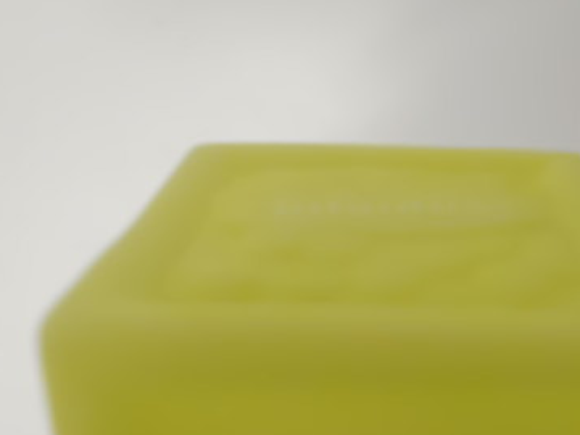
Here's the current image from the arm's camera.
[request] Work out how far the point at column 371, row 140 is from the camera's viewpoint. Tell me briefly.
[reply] Close to 288 millimeters.
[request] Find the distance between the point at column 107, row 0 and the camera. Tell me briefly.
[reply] About 283 millimeters from the camera.
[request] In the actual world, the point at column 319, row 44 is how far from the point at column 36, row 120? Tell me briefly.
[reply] 104 millimeters or so.
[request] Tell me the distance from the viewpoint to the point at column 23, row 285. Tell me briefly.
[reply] Somewhere near 323 millimeters.
